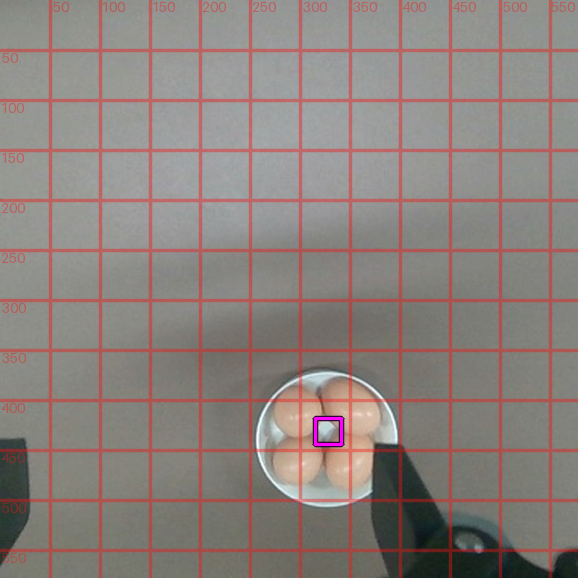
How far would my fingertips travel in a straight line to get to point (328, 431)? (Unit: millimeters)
The fingertips are 384 millimetres from point (328, 431).
